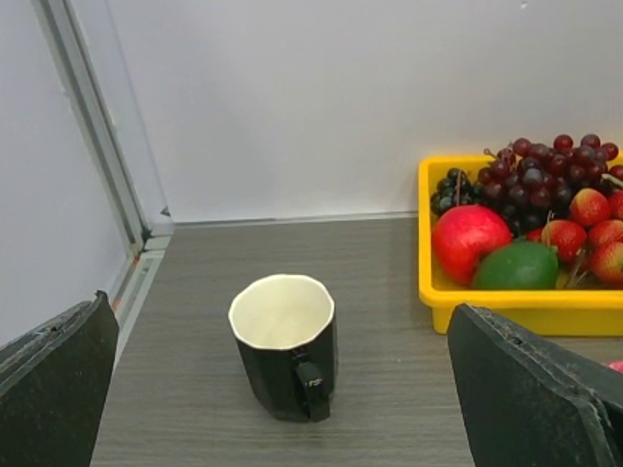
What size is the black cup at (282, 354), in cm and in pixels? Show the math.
Real span ≈ 12.1 cm
Edges: (282, 275), (282, 419)
Apparent span = 419 − 275 = 144 px
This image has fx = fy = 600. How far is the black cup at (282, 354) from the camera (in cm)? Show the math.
Distance = focal length × real span ÷ apparent span = 600 × 12.1 ÷ 144 = 50.4 cm
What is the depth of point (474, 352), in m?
0.133
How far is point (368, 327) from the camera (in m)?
0.587
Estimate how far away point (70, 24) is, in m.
0.633
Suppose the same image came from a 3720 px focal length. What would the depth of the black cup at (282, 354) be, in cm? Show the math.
Distance = focal length × real span ÷ apparent span = 3720 × 12.1 ÷ 144 = 312.6 cm
